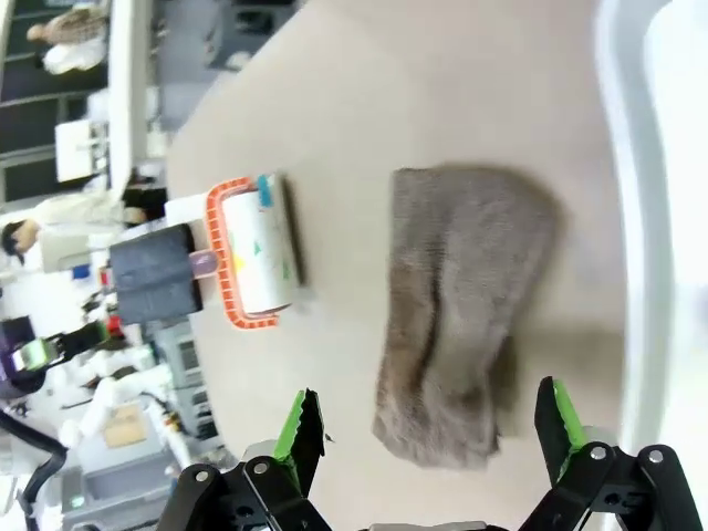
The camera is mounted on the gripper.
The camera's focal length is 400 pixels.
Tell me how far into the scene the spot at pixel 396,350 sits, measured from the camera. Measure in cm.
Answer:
approx. 21.5 cm
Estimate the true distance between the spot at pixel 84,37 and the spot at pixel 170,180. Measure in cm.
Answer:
approx. 458.1 cm
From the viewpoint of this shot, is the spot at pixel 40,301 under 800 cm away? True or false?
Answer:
true
